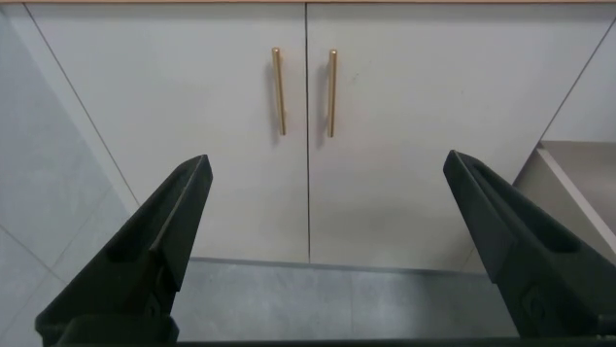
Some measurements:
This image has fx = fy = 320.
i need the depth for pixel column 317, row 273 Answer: Around 36.3 in.
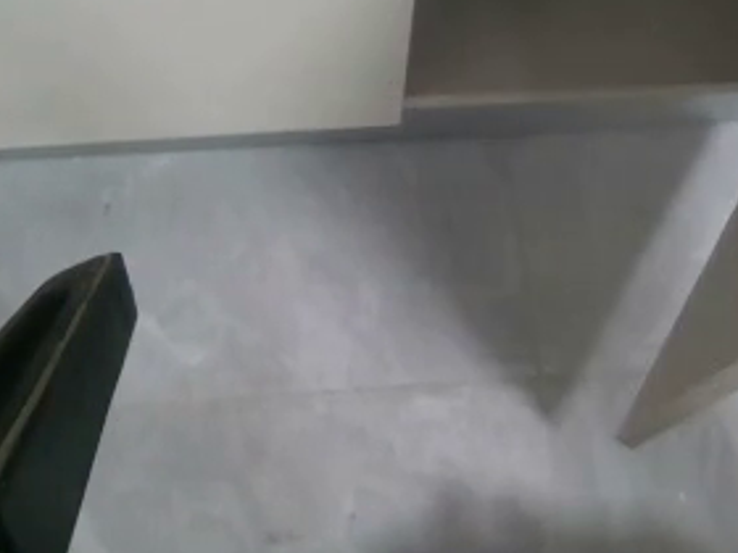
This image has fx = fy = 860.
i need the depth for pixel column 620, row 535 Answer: Around 30.0 in.
